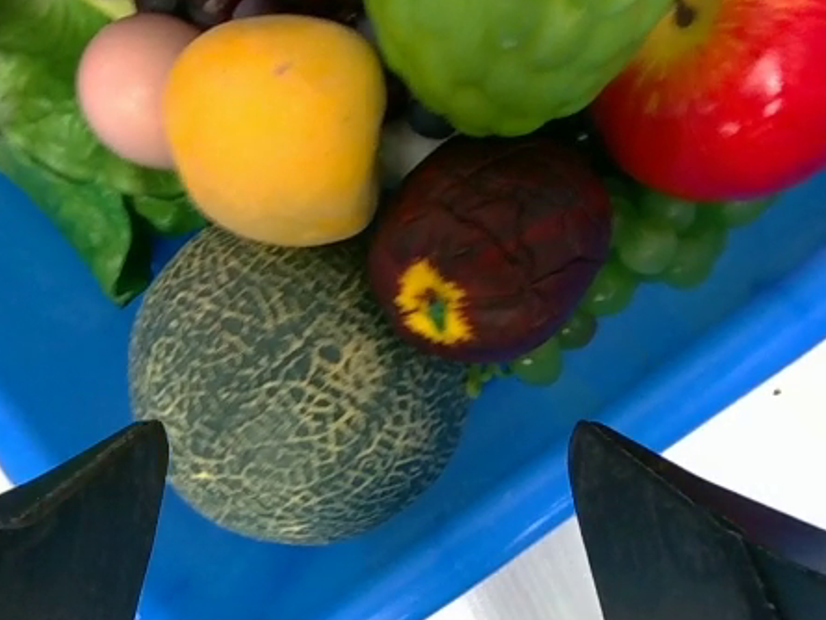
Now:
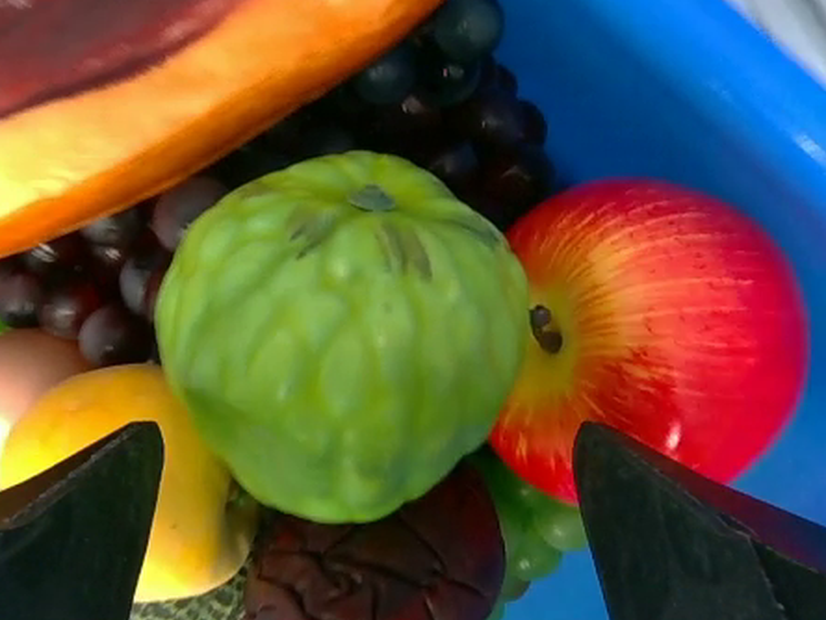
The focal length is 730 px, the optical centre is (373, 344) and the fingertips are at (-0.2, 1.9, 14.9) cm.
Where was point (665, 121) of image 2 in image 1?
out of view
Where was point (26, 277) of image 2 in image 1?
out of view
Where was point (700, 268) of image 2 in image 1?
out of view
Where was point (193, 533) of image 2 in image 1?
[358, 137]
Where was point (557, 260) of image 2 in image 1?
out of view
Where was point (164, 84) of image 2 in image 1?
out of view
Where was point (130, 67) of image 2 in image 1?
out of view
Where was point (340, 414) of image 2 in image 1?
out of view
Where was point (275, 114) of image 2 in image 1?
out of view
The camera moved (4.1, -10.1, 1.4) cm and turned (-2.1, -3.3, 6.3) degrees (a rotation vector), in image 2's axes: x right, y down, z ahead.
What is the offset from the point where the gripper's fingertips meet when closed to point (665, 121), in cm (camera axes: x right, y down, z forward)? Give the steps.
In image 1: out of view, so can't triangulate
Depth by eye ≈ 16.4 cm
Right of the camera = (x - centre x) · depth / focal length = (665 - 373) · 16.4 / 730 = 6.6 cm
Down from the camera = (y - centre y) · depth / focal length = (121 - 344) · 16.4 / 730 = -5.0 cm
From the fingertips = (right, down, depth) - fingertips = (6.6, -5.0, 16.4) - (-0.2, 1.9, 14.9) = (6.8, -6.9, 1.5) cm
Is that point where the fingertips would close? no
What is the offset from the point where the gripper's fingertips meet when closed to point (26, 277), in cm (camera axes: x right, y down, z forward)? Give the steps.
In image 1: out of view, so can't triangulate
Depth by eye ≈ 21.7 cm
Right of the camera = (x - centre x) · depth / focal length = (26 - 373) · 21.7 / 730 = -10.3 cm
Down from the camera = (y - centre y) · depth / focal length = (277 - 344) · 21.7 / 730 = -2.0 cm
From the fingertips = (right, down, depth) - fingertips = (-10.3, -2.0, 21.7) - (-0.2, 1.9, 14.9) = (-10.1, -3.9, 6.8) cm
Is that point where the fingertips would close? no
